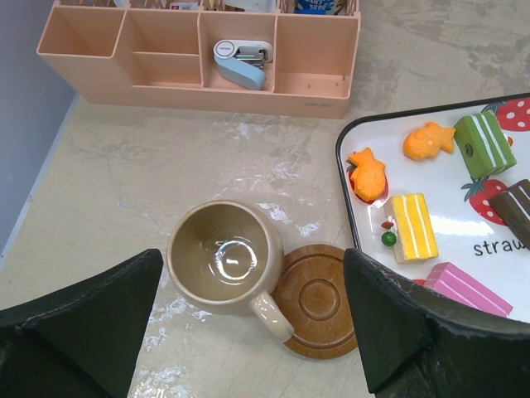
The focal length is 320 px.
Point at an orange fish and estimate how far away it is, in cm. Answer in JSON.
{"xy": [424, 143], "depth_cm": 34.7}
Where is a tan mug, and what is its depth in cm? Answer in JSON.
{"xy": [225, 249], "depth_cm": 33.6}
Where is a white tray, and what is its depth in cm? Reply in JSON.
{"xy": [462, 231], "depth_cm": 33.4}
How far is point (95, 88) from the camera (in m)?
0.376
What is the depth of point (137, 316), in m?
0.120
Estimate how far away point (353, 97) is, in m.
0.391
